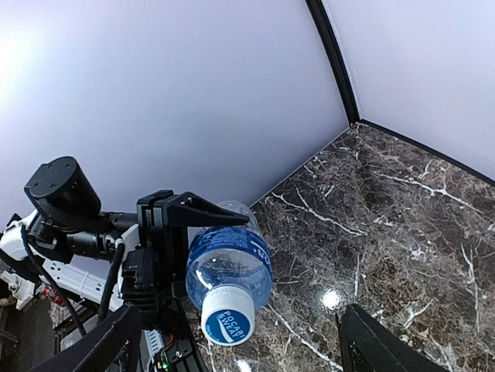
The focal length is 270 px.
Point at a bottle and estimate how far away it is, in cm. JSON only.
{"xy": [229, 278], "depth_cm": 16.5}
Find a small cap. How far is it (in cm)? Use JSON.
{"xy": [227, 314], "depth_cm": 12.9}
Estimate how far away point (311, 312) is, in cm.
44.1
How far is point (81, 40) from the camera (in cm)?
41.4
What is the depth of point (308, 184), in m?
0.668
